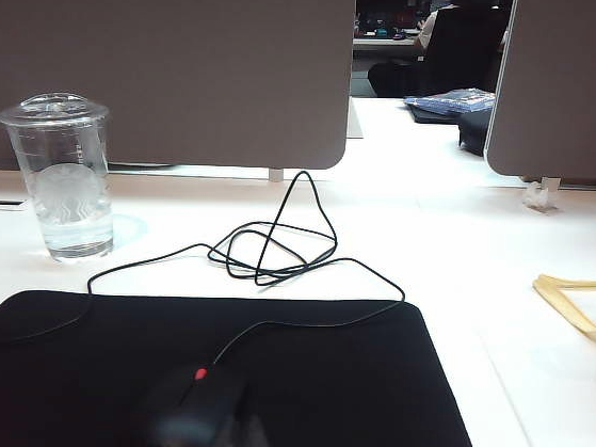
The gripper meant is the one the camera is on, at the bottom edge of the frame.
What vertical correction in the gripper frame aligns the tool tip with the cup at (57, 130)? 5.3 centimeters down.
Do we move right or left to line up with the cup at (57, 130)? Left.
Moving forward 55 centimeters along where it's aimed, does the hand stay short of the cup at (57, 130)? no
